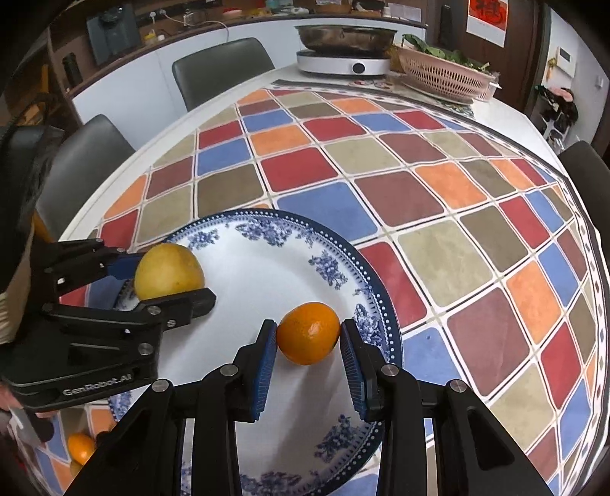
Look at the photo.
How far does the camera sit from the surface at 253,215 (metres)? Return JSON.
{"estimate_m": 0.180}
How far does the camera sit from the surface at 424,278 (metres)? Return JSON.
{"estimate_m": 0.157}
How far does the camera sit from the small orange fruit seen at 308,333 (metres)? Return JSON.
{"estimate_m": 0.105}
How far does the camera sit from the surface at 366,195 (metres)? Return JSON.
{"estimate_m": 0.203}
How far does the camera sit from the surface at 168,211 (metres)? Return JSON.
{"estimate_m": 0.215}
How far does the camera sit from the surface at 440,255 (metres)? Return JSON.
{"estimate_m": 0.166}
What's the camera depth reading for the surface at 385,113 (metres)? Return JSON.
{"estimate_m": 0.305}
How far away from the viewer does the surface at 433,91 sit (metres)? Return JSON.
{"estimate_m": 0.355}
